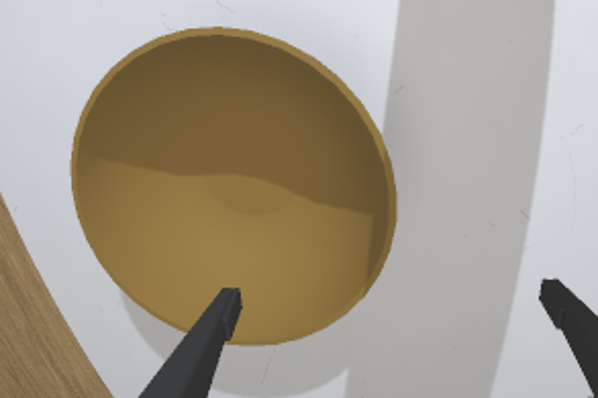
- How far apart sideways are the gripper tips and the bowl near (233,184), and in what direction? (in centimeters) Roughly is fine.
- Left 8 centimeters
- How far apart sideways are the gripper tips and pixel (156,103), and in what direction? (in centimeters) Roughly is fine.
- Left 11 centimeters
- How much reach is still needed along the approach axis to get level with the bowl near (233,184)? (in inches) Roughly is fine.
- About 4 inches
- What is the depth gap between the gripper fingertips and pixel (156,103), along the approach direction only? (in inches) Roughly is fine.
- About 3 inches
